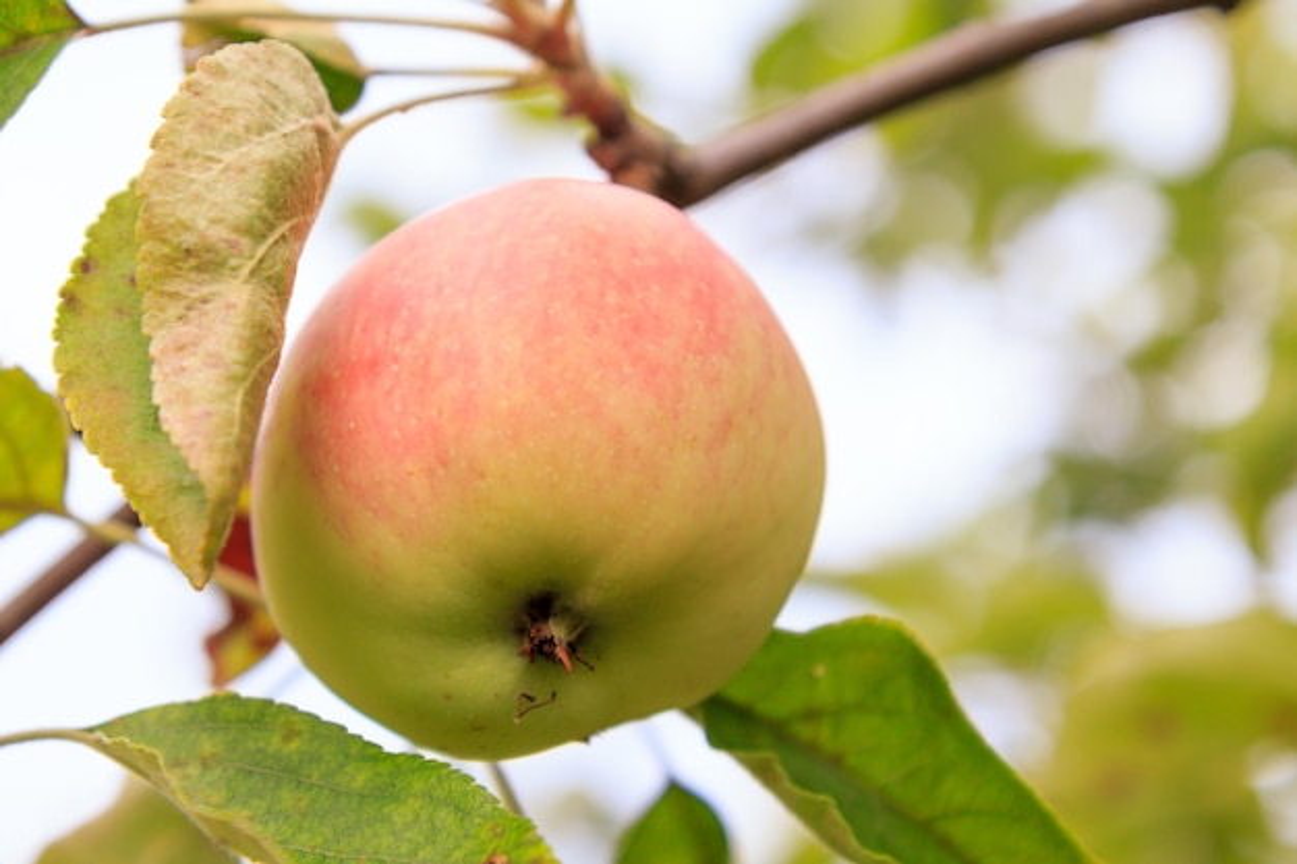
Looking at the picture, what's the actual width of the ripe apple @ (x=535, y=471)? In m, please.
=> Close to 0.07 metres.
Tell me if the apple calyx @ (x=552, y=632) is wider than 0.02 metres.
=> No
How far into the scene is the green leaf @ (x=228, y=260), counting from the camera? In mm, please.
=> About 309 millimetres from the camera.
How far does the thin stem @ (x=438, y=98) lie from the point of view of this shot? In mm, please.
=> Around 383 millimetres.
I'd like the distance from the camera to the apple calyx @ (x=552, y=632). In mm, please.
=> Looks like 325 millimetres.
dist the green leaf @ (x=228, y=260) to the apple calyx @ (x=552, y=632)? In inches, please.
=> Just about 2 inches.
